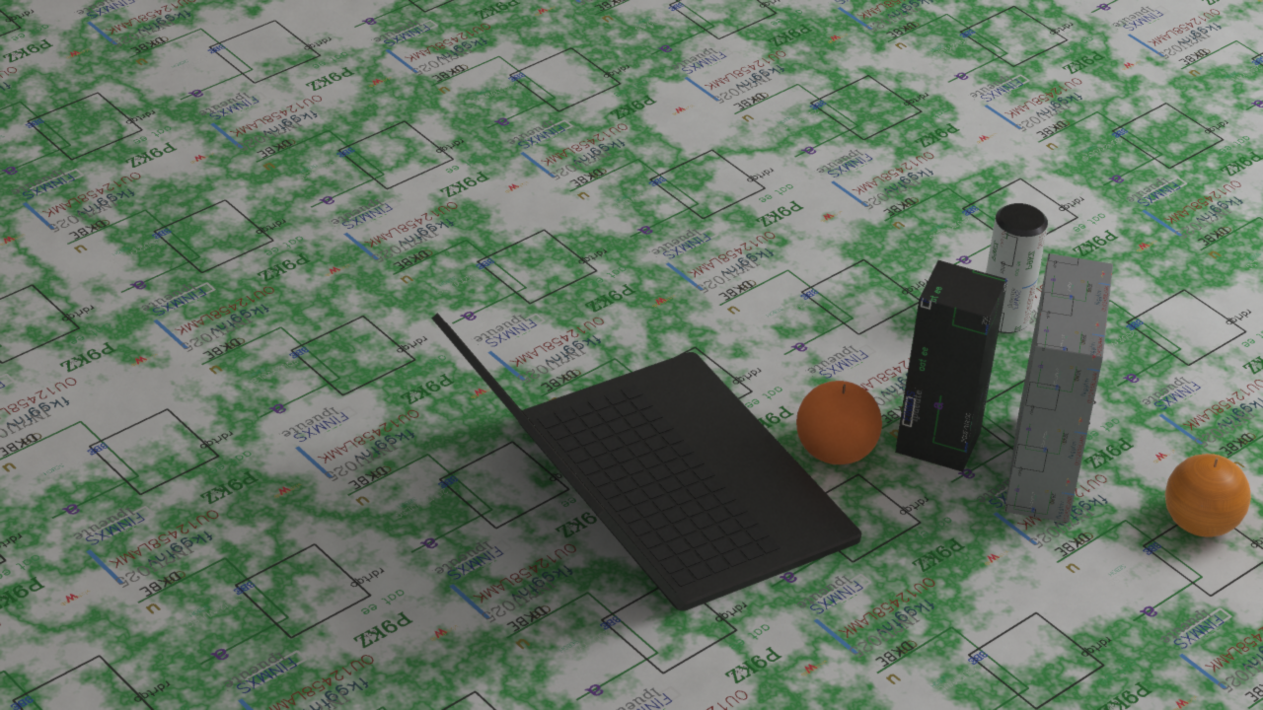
Quick one: depth of the can at 1017,260, in meters? Number only.
3.24
How far from the camera would you say the laptop at 683,477 is, in meters? Number only.
3.09
Out of the point at 343,36 and the box at 950,365, which is closer in?
box at 950,365
Looking at this photo, what's the depth of the point at 1207,201, in meters? Number only.
3.50
Could you tell me how far apart the can at 1017,260 and the box at 950,365 really are, in meters? Number only.
0.22
Is the separation between the point at 1242,485 and the camera under 1.4m? Reply YES or NO.
NO.
Can you tell how far the point at 650,65 is from the camera, in meters? Number only.
3.63
If I'm looking through this camera, how far away is the point at 65,602, in meters? Number only.
2.93
